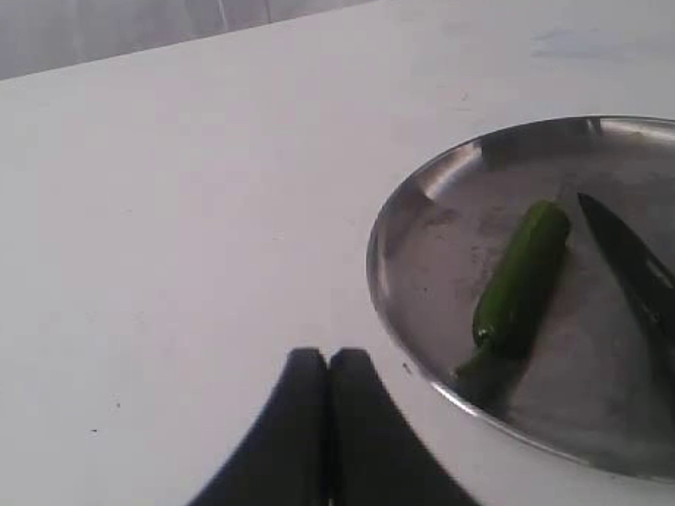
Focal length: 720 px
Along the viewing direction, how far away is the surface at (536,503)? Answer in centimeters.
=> 26.1cm.
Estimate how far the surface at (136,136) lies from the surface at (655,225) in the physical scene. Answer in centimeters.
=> 35.4cm.
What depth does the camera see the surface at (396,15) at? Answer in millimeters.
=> 640mm.
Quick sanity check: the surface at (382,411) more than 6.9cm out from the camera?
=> Yes.
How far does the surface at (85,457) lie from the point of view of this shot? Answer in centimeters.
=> 29.5cm.
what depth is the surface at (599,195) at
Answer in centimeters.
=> 39.3cm.
